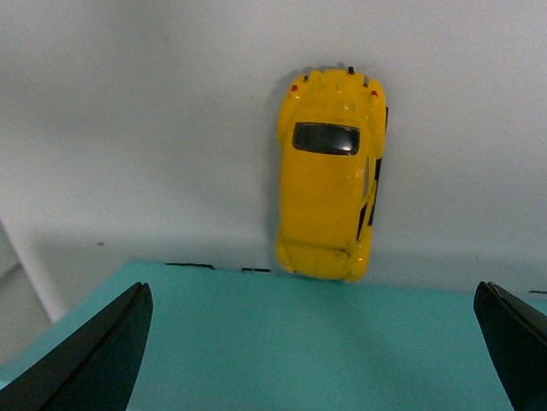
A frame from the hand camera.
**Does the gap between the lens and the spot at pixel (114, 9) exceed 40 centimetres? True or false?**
false

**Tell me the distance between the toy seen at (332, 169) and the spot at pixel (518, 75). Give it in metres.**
0.083 metres

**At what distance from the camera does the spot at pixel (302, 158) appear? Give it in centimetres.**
16.3 centimetres

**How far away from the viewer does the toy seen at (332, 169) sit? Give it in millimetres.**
159 millimetres

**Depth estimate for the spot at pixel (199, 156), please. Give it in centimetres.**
22.0 centimetres

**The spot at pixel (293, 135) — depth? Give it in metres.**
0.165 metres

